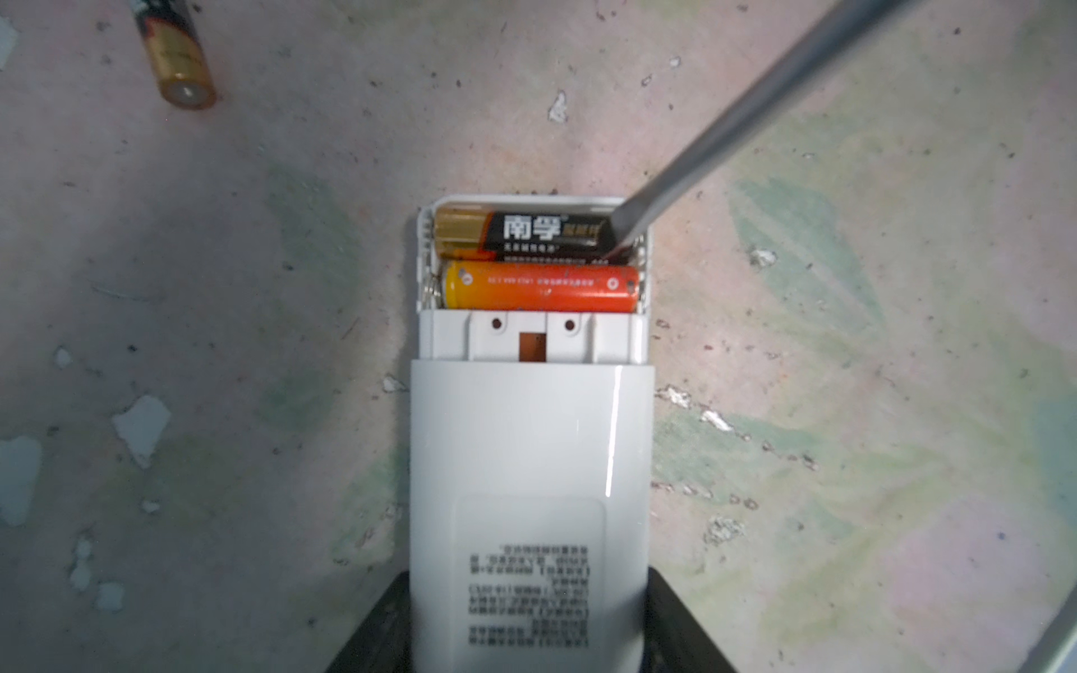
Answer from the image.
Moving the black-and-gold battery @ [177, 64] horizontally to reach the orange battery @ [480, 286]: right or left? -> right
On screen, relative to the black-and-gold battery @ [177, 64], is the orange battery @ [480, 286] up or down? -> down
